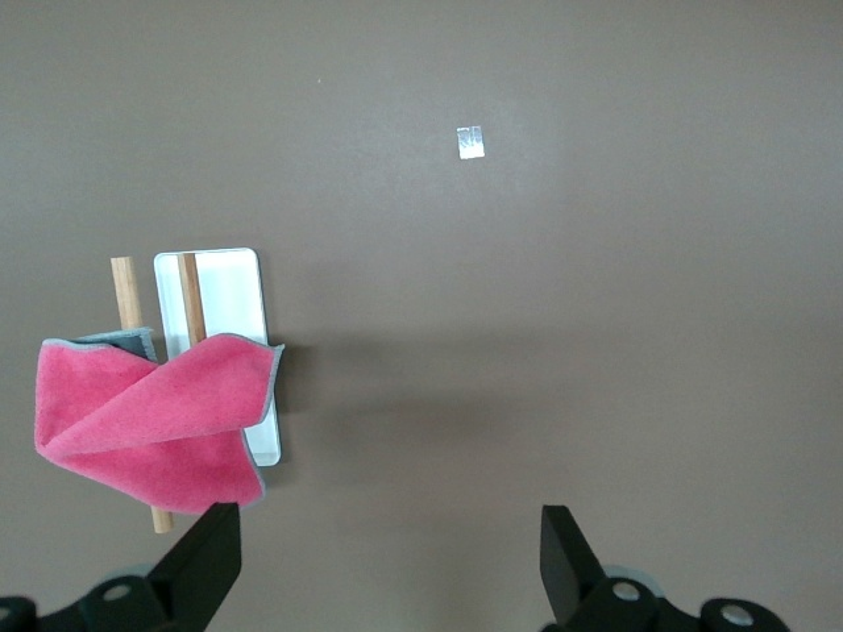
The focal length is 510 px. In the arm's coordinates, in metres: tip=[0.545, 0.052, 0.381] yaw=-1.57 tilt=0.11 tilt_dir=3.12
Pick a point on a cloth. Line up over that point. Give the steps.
Cloth: pixel (153, 431)
Spot straight below the gripper: (417, 306)
Offset right in the picture ≈ -0.206 m
Offset up in the picture ≈ -0.069 m
Picture right, in the arm's axes = (cos(yaw), sin(yaw)) = (cos(-1.57), sin(-1.57)) = (0.001, -1.000)
Picture up, in the arm's axes = (-sin(yaw), cos(yaw)) = (1.000, 0.001)
Move = offset right × picture right + offset up × picture up = -0.206 × (0.001, -1.000) + (-0.069) × (1.000, 0.001) = (-0.069, 0.206) m
Target = tip + move = (0.545, 0.052) + (-0.069, 0.206) = (0.476, 0.258) m
Length of the move = √((-0.069)² + 0.206²) = 0.217 m
Lined up to begin with (within 0.02 m)? 0.217 ≥ 0.02, so no
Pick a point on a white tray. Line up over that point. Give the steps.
White tray: pixel (229, 273)
Spot straight below the gripper: (417, 306)
Offset right in the picture ≈ -0.194 m
Offset up in the picture ≈ 0.039 m
Picture right, in the arm's axes = (cos(yaw), sin(yaw)) = (cos(-1.57), sin(-1.57)) = (0.001, -1.000)
Picture up, in the arm's axes = (-sin(yaw), cos(yaw)) = (1.000, 0.001)
Move = offset right × picture right + offset up × picture up = -0.194 × (0.001, -1.000) + 0.039 × (1.000, 0.001) = (0.039, 0.194) m
Target = tip + move = (0.545, 0.052) + (0.039, 0.194) = (0.584, 0.246) m
Length of the move = √(0.039² + 0.194²) = 0.198 m
Lined up to begin with (within 0.02 m)? 0.198 ≥ 0.02, so no
